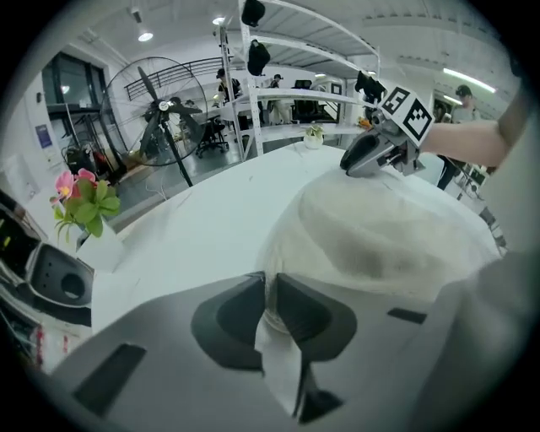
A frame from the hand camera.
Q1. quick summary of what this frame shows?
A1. A fisheye view from a gripper holding whitish fabric over a white table, with a second gripper bearing a black-and-white marker, potted plants, a fan and people in the background.

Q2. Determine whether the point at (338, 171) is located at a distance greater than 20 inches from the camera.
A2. No

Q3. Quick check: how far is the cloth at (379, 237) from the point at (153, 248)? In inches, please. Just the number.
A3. 12.2

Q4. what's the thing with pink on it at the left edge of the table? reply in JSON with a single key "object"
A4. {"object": "potted plant with pink flowers and green leaves"}

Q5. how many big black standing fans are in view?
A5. Just one

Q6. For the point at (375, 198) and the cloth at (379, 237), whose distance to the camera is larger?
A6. point at (375, 198)

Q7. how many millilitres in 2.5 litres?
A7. 2500 ml

